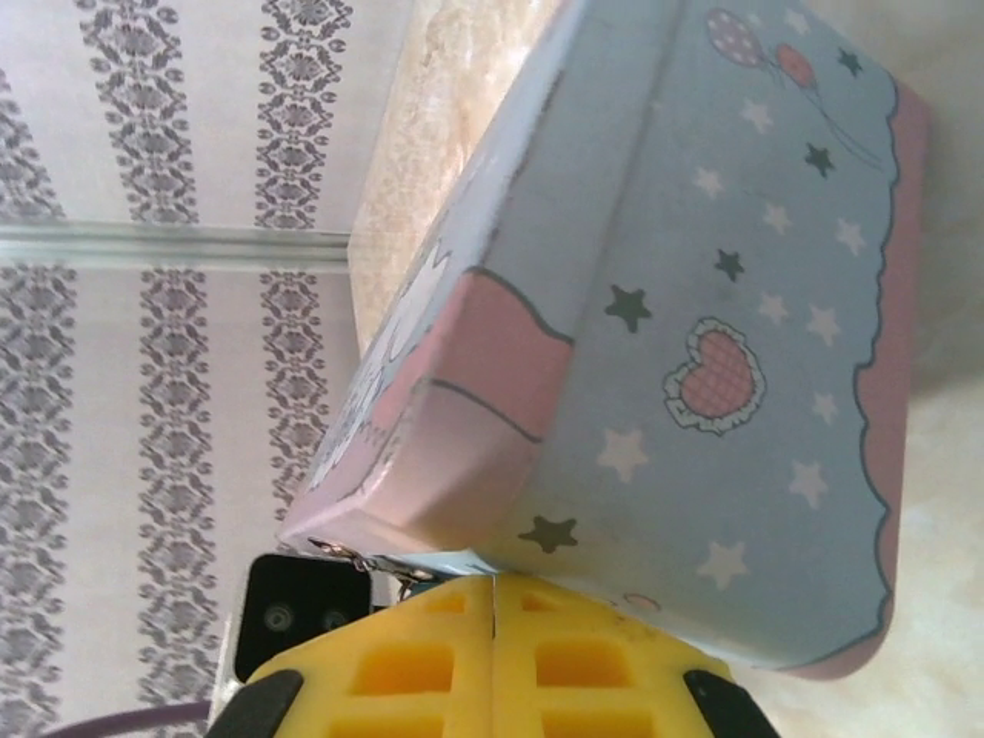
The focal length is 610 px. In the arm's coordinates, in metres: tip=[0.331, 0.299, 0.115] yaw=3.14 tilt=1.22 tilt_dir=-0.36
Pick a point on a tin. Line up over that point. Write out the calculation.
Tin: pixel (738, 354)
Spot straight below the gripper: (934, 514)
Error right in the image ≈ 0.014 m, after correcting for the viewing angle (in raw pixels, the point is left of the landing spot)
Error up in the image ≈ 0.038 m
Image right, in the arm's axes = (cos(yaw), sin(yaw)) = (cos(3.14), sin(3.14)) = (-1.000, 0.002)
Image up, in the arm's axes = (-sin(yaw), cos(yaw)) = (-0.002, -1.000)
Move = error right × image right + error up × image up = 0.014 × (-1.000, 0.002) + 0.038 × (-0.002, -1.000) = (-0.014, -0.038) m
Target = tip + move = (0.331, 0.299) + (-0.014, -0.038) = (0.317, 0.261) m
Distance to move = √((-0.014)² + (-0.038)²) = 0.040 m
Lined up before the move (within 0.02 m)? 0.040 ≥ 0.02, so no
